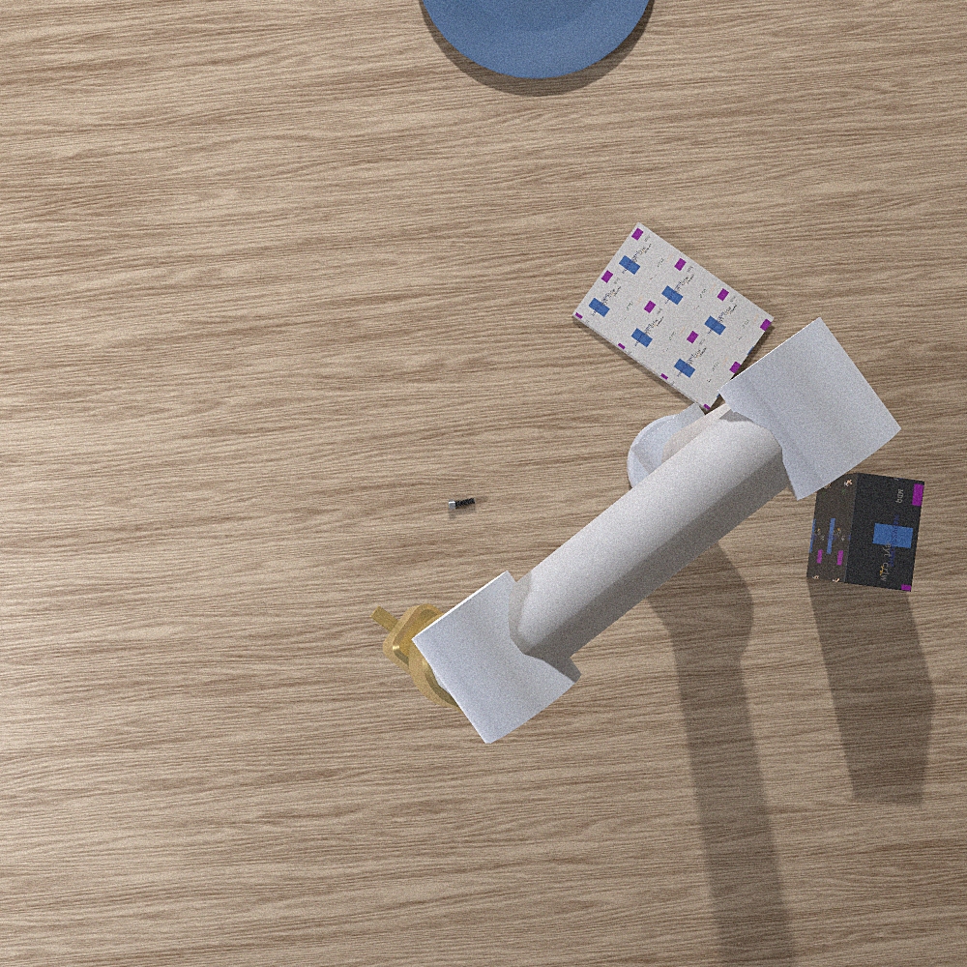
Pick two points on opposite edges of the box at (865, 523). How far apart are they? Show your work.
True size ≈ 10.5 cm
Opposite edges: (858, 584), (872, 474)
Apparent size = √((872 − 858)² + (584 − 474)²) = 111 px
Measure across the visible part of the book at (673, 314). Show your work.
True size ≈ 12.1 cm
Opposite edges: (639, 363), (705, 270)
Apparent size = √((705 − 639)² + (363 − 270)²) = 114 px
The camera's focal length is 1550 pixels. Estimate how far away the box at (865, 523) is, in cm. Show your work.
Depth = focal length × true size ÷ apparent size = 1550 × 10.5 ÷ 111 = 146.6 cm
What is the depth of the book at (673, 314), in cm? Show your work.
Depth = focal length × true size ÷ apparent size = 1550 × 12.1 ÷ 114 = 164.5 cm
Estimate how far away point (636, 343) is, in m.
1.639
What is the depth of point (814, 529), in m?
1.625
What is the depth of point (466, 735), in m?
1.637
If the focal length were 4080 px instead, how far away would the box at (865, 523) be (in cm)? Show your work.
Depth = focal length × true size ÷ apparent size = 4080 × 10.5 ÷ 111 = 385.9 cm
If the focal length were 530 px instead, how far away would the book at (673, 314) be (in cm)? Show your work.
Depth = focal length × true size ÷ apparent size = 530 × 12.1 ÷ 114 = 56.3 cm
